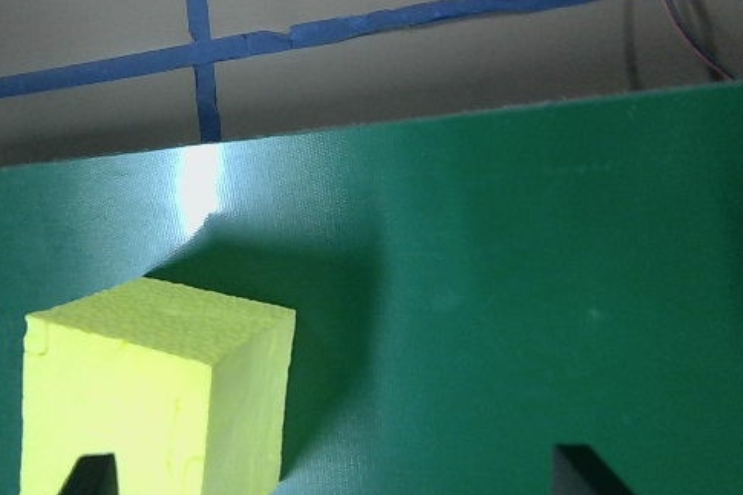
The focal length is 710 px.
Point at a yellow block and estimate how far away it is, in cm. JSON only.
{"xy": [163, 376], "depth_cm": 18.6}
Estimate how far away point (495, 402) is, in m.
0.211
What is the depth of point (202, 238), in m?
0.241
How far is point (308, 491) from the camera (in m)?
0.236
